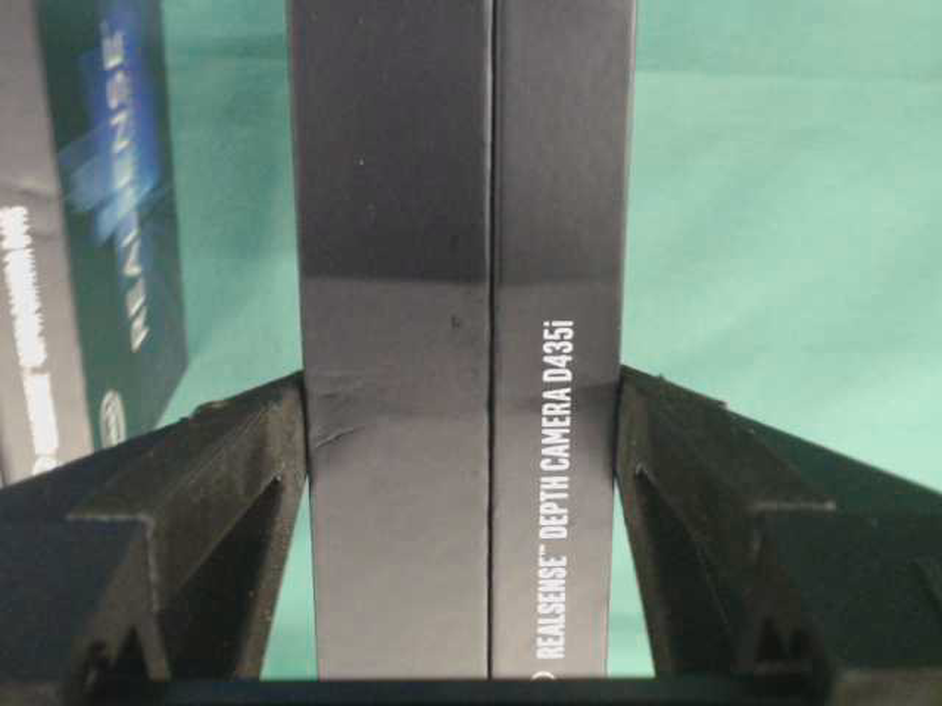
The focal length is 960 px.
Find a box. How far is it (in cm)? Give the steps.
Position in the image: (390, 74)
Edges: (303, 339), (489, 339)
Apparent size = 489 - 303 = 186 px
True size ≈ 2.8 cm
Depth = focal length × true size / apparent size = 960 × 2.8 / 186 = 14.5 cm
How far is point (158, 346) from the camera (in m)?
0.284
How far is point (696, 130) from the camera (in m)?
0.289
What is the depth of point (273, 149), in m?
0.290
